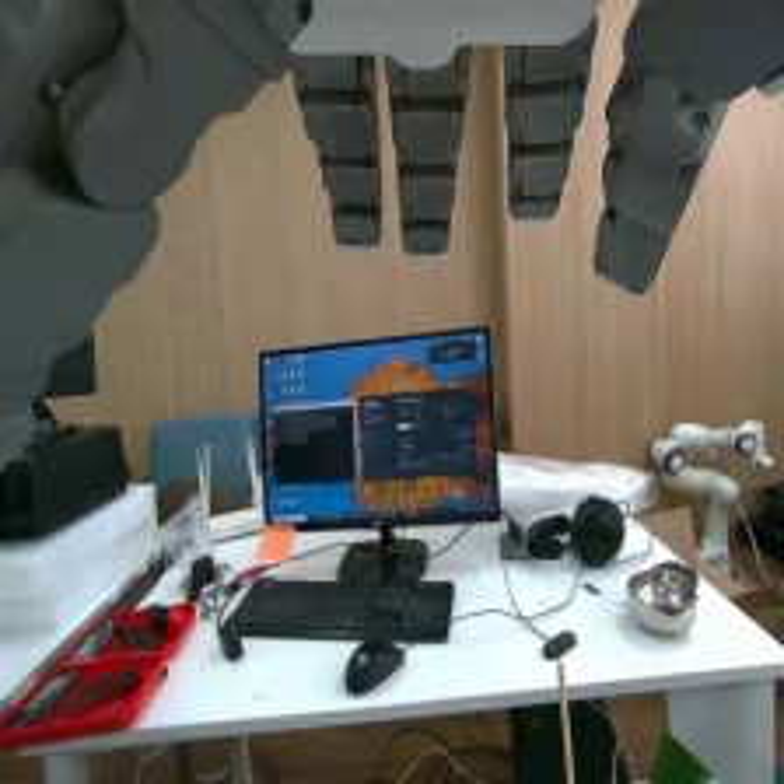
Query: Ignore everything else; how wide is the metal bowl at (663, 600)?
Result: roughly 0.109 metres
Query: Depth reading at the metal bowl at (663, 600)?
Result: roughly 0.803 metres
